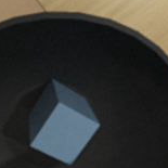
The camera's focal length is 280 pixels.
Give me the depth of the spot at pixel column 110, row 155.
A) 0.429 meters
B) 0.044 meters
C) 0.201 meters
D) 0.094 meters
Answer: C) 0.201 meters
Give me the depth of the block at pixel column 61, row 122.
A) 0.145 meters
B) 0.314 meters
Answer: A) 0.145 meters
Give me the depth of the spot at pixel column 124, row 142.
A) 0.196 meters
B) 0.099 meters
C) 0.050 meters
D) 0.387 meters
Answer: A) 0.196 meters
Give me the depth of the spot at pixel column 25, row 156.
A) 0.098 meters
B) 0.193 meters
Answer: B) 0.193 meters
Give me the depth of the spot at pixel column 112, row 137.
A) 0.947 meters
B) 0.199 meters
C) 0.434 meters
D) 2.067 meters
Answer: B) 0.199 meters
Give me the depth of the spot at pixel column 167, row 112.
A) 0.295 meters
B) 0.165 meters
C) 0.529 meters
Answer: B) 0.165 meters
